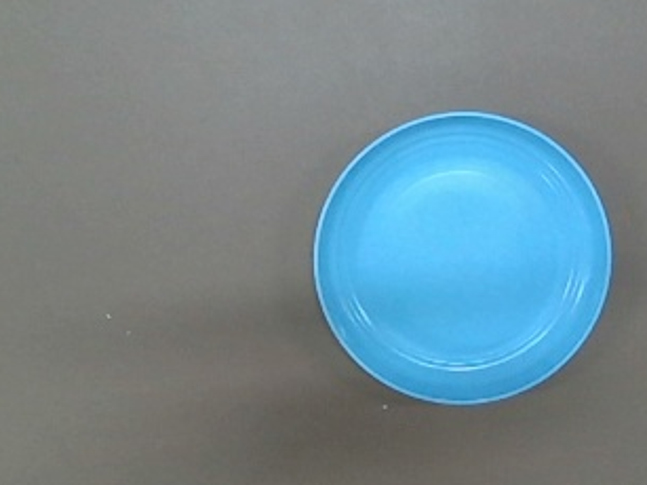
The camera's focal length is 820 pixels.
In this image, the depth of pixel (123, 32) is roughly 55 cm.
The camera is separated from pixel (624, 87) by 54 cm.
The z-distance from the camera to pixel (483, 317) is 56 cm.
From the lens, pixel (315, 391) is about 58 cm away.
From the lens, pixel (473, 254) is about 56 cm away.
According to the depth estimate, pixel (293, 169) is 56 cm from the camera.
